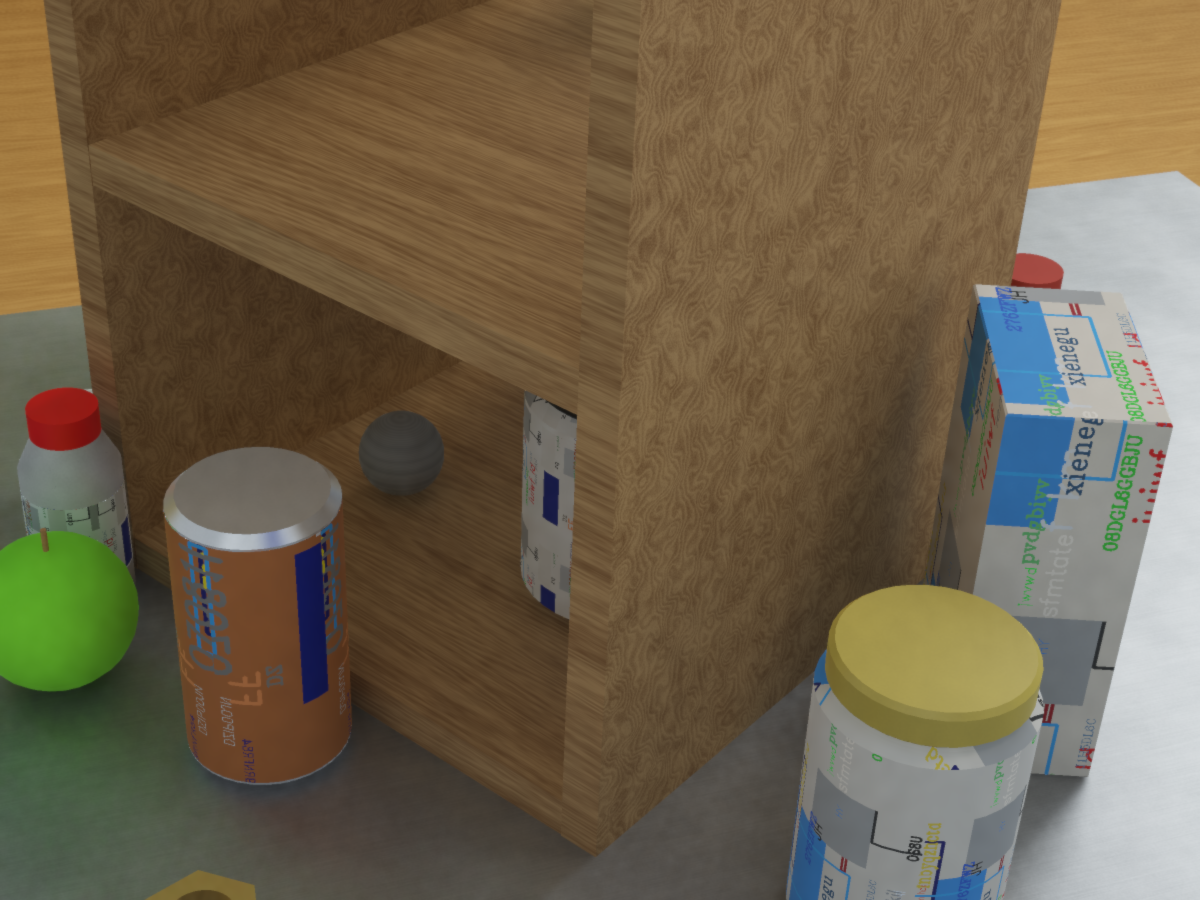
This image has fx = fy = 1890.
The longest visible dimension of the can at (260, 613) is 13.3 centimeters.
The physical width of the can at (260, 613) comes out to 6.4 centimeters.
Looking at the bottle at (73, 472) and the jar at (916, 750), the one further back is the bottle.
